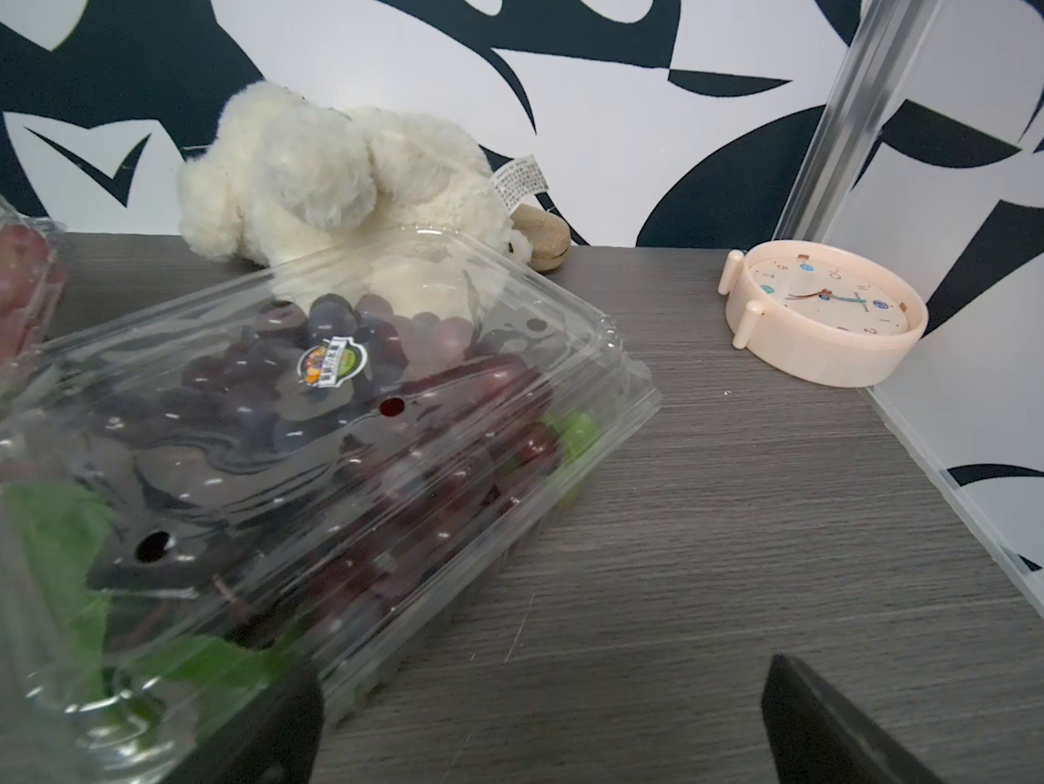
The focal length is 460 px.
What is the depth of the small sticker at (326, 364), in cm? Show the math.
True span ≈ 2.3 cm
Endpoints: (302, 377), (363, 347)
Span in pixels = √((363 − 302)² + (377 − 347)²) = 68 px
Depth = focal length × true span ÷ span in pixels = 460 × 2.3 ÷ 68 = 15.6 cm
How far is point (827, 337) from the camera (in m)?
0.300
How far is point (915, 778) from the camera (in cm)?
6.4
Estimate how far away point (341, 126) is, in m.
0.209
